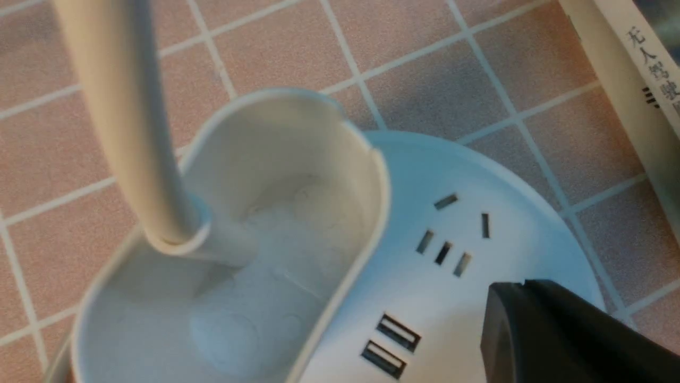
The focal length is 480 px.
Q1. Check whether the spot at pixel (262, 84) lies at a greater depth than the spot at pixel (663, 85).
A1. Yes

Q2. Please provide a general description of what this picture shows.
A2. The picture shows a pale, open container with a thick, light-coloured rod rising from it, beside a round white object with dark slots, on a surface of pinkish-brown tiles with light lines between them.

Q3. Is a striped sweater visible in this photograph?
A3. No, there is no striped sweater in view.

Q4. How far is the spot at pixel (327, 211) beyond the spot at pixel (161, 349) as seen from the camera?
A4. About 3.2 cm

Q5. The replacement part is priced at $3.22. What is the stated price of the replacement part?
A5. The stated price of the replacement part is $3.22.

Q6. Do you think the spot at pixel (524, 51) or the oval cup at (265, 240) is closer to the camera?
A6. The oval cup at (265, 240)

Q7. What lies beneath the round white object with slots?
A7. The round white object rests on the tiled surface.

